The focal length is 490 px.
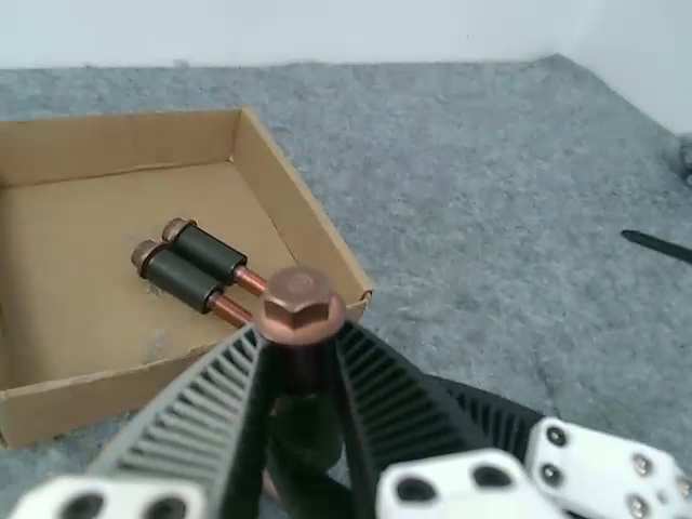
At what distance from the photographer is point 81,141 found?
336 mm

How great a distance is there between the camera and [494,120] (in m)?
0.559

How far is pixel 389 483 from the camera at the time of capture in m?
0.074

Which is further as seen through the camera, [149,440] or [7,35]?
[7,35]

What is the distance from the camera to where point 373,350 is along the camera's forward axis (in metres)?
0.111

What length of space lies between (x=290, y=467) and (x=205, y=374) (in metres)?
0.045

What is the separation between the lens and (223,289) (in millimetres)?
293

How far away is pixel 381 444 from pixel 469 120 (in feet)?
1.691

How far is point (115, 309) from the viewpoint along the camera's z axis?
0.286 metres

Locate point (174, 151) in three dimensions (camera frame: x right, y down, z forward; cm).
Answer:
(-13.2, -8.7, 37.8)

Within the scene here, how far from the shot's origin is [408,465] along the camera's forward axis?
0.078 meters

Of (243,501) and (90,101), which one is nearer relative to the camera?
(243,501)

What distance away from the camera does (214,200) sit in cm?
37.1

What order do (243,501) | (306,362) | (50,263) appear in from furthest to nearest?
(50,263)
(306,362)
(243,501)

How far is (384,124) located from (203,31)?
0.691ft

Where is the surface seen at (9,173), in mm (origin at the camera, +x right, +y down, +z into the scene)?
(-224, -60, 325)

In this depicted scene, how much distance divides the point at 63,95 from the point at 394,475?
46.8cm

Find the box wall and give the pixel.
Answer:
[302, 223]

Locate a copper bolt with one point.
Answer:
(300, 307)
